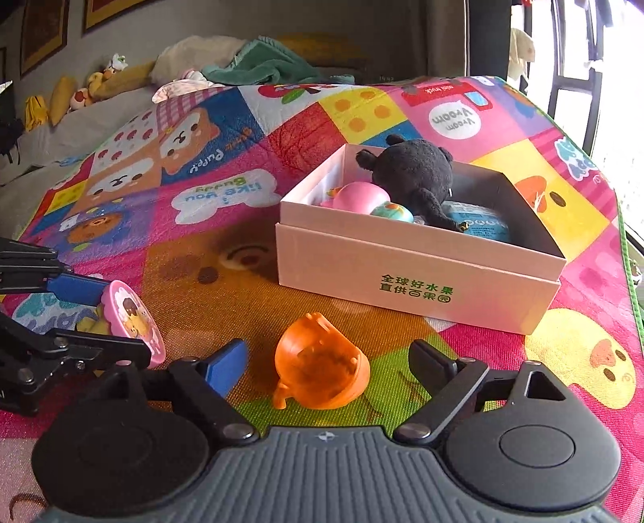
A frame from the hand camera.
Point to the blue packet.
x=478, y=223
In terms of distance from the camera, does the surface at x=133, y=63 exceed the pink box seen at x=407, y=277? Reply YES or NO.
YES
Find the green towel and give the pixel.
x=262, y=64
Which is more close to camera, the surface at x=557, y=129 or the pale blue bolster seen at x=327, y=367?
not found
camera to the pink ball distance pls
Measure in centimeters. No need to be exact. Write numbers in words.
twenty-three centimetres
